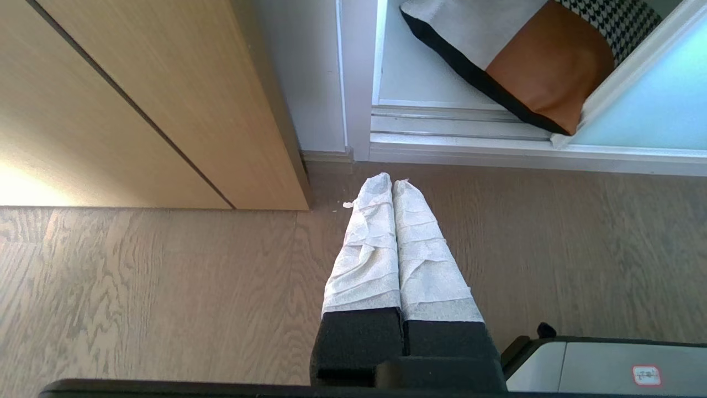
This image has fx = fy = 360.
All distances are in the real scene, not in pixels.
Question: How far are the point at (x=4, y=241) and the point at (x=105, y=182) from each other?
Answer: About 13 inches.

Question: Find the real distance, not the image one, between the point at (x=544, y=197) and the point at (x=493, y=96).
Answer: About 10 inches.

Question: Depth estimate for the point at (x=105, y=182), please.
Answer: About 23 inches.

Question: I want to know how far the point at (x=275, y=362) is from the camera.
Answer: About 26 inches.

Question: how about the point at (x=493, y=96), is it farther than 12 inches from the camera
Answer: Yes.

